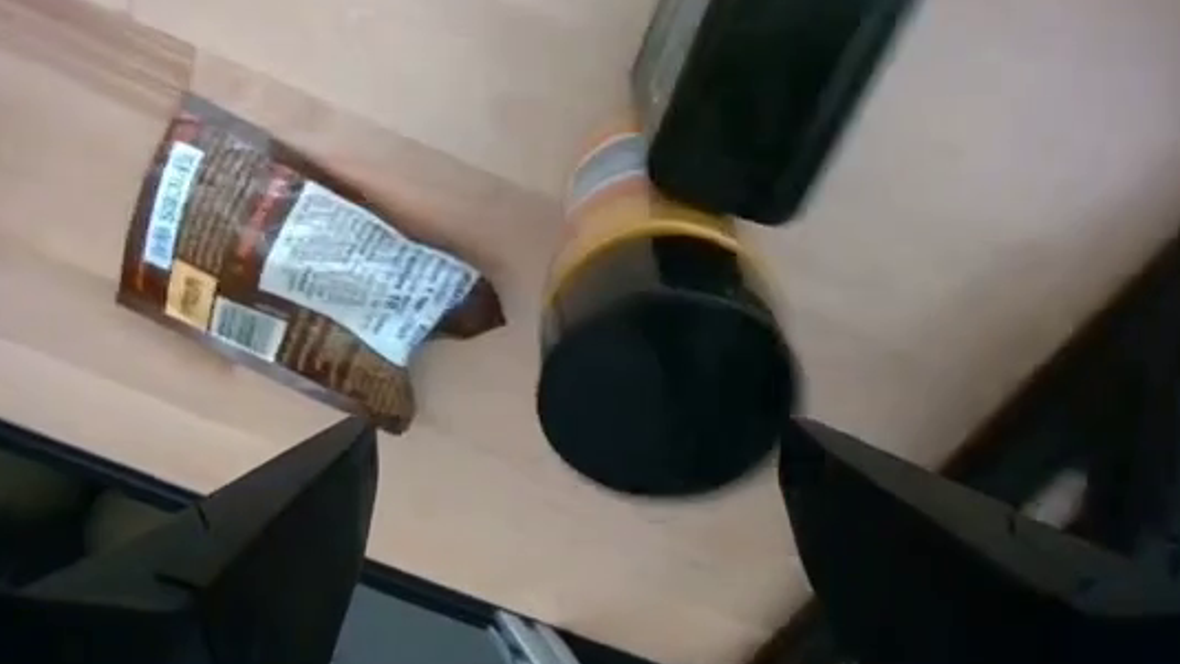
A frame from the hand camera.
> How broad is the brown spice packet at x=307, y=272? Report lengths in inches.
4.0 in
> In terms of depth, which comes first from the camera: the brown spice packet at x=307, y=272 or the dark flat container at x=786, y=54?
The dark flat container
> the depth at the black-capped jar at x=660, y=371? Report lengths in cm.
11.2 cm
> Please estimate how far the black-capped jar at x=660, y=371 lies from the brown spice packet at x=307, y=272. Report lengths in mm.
147 mm
